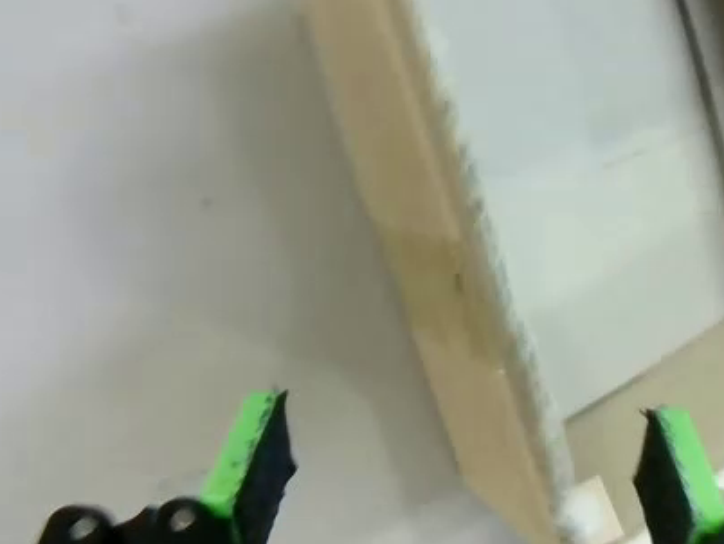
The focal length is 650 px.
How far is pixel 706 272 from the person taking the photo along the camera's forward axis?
1.188 feet

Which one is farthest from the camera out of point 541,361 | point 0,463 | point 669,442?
point 541,361

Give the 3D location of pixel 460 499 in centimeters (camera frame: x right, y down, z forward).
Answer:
(5.1, 12.3, 33.4)

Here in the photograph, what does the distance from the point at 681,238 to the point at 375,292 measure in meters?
0.189

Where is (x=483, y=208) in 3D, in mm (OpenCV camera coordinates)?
(36, -19, 190)

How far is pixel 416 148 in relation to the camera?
0.214m

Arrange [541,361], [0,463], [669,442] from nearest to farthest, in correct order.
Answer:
1. [669,442]
2. [0,463]
3. [541,361]

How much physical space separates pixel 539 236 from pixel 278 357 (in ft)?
0.471

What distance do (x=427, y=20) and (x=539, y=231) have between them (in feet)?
0.551

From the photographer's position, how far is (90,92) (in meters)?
0.263

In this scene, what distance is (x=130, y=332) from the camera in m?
0.278

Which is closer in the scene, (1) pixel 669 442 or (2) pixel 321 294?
(1) pixel 669 442

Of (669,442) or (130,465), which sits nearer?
(669,442)

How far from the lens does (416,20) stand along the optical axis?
182mm

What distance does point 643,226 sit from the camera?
34.4 centimetres

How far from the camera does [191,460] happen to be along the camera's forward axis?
0.953 ft

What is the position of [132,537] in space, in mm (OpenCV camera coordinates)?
(-41, 47, 105)

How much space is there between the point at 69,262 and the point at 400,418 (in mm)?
173

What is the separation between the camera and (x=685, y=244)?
1.165ft

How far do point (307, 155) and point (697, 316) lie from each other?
25.4 centimetres

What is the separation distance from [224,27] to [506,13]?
140 millimetres

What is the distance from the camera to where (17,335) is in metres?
0.263
